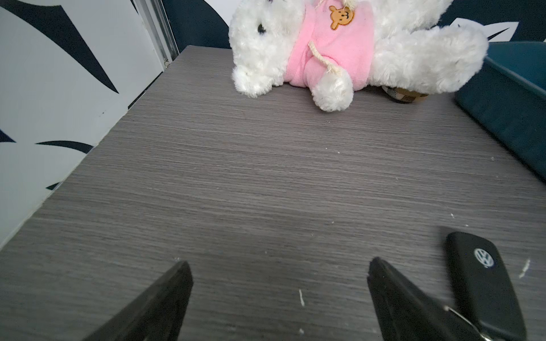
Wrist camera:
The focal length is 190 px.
Should someone who says the black car key @ 484,293 appears right of the gripper in the wrist camera view be corrected? no
From the camera's view, is it untrue that the black car key @ 484,293 is not to the left of the white plush bear @ 332,46? no
Using top-left origin pixel coordinates, which of the black car key @ 484,293 or the white plush bear @ 332,46 has the minimum vertical coordinate? the white plush bear
